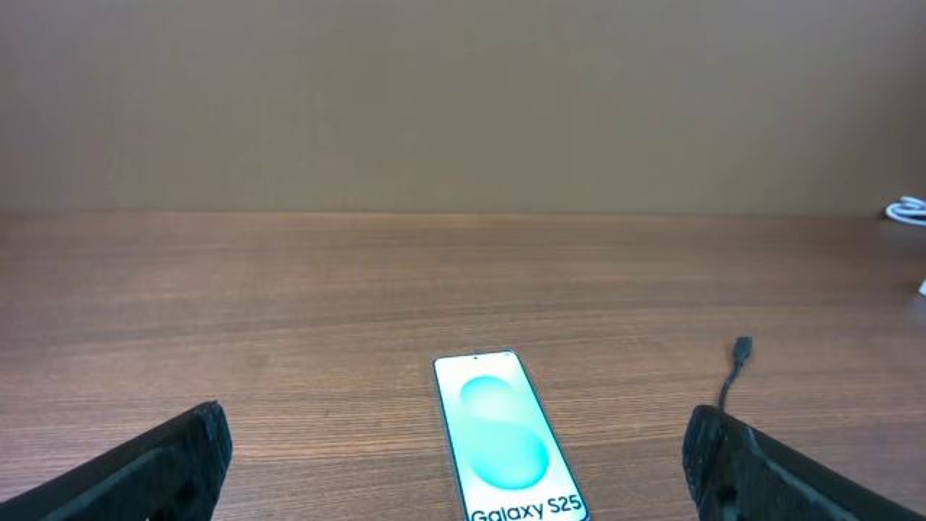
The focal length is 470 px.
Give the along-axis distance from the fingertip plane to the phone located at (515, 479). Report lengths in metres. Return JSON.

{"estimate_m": 0.121}

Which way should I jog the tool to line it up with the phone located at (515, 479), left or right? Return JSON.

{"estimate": "right"}

